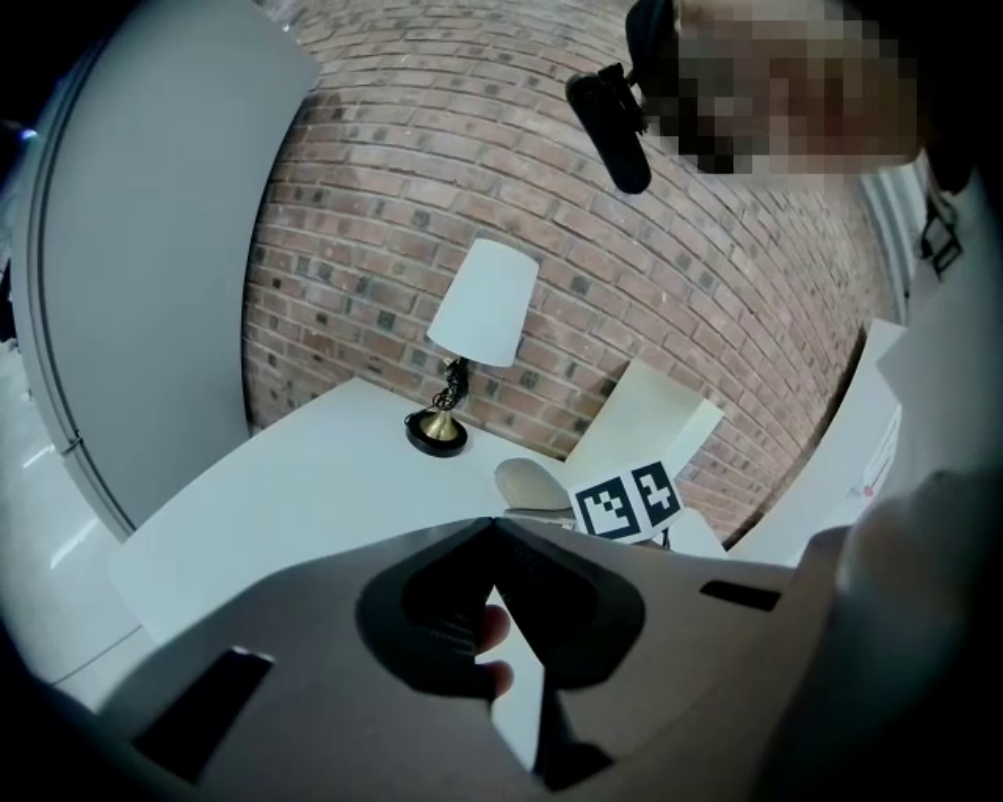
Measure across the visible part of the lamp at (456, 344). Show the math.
True size ≈ 12.7 cm
Endpoints: (428, 330), (499, 366)
Size in pixels = √((499 − 428)² + (366 − 330)²) = 80 px
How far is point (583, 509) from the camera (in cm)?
20.3
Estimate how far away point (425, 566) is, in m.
0.063
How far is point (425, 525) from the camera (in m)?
0.313
